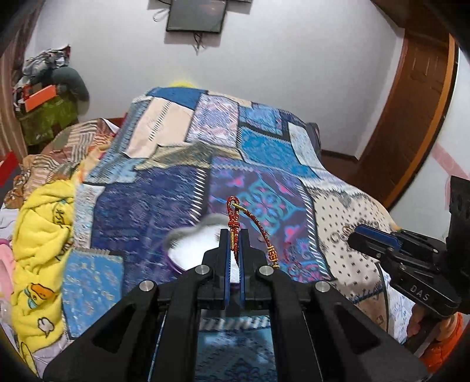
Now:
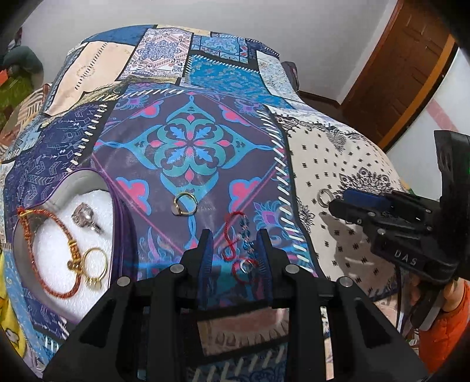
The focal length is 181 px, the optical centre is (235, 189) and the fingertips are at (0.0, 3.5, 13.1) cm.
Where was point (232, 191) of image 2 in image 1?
[286, 231]
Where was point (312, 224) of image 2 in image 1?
[327, 251]
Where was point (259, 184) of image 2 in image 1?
[298, 229]
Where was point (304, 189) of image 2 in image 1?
[322, 232]
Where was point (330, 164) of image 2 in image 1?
[339, 217]
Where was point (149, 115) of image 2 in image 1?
[238, 185]
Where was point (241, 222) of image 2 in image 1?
[290, 247]
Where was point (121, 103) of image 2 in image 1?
[215, 172]
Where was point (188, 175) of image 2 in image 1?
[264, 222]
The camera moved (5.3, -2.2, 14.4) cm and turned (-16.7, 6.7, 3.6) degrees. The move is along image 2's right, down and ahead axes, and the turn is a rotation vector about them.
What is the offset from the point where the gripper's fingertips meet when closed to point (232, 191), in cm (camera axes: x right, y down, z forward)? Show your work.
In image 1: (286, 231)
Lens distortion: too large to triangulate
Depth by eye: about 15.4 cm
Right of the camera = (x - centre x) * depth / focal length = (232 - 235) * 15.4 / 181 = -0.3 cm
Down from the camera = (y - centre y) * depth / focal length = (191 - 189) * 15.4 / 181 = 0.2 cm
Offset = (right, down, depth) - fingertips = (-0.3, 0.2, 15.4) - (0.0, 3.5, 13.1) = (-0.3, -3.3, 2.3) cm
Between the fingers? no
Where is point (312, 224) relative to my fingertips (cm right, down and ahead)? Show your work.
In image 1: (327, 251)
Lens distortion: too large to triangulate
Depth by eye: about 17.1 cm
Right of the camera: about 7.9 cm
Down from the camera: about 3.6 cm
Offset = (right, down, depth) - fingertips = (7.9, 3.6, 17.1) - (0.0, 3.5, 13.1) = (7.9, 0.1, 4.0) cm
Between the fingers? no
